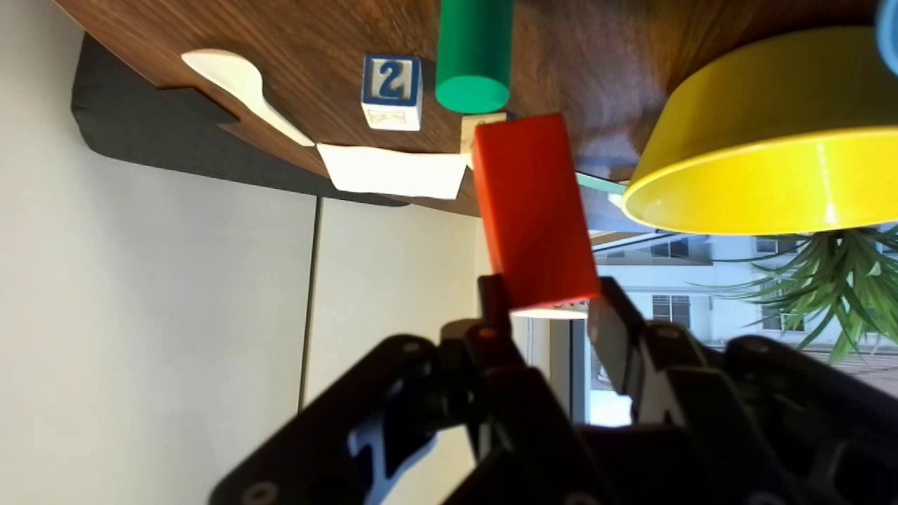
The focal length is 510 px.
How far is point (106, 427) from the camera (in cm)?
139.4
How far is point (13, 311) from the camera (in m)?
1.28
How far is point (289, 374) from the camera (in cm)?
168.0
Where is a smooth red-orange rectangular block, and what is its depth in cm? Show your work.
Pixel: (525, 179)
Edges: (513, 122), (551, 304)
Span in the image = √((551 − 513)² + (304 − 122)²) = 186 px
True span ≈ 5.9 cm
Depth = focal length × true span ÷ span in the image = 510 × 5.9 ÷ 186 = 16.2 cm
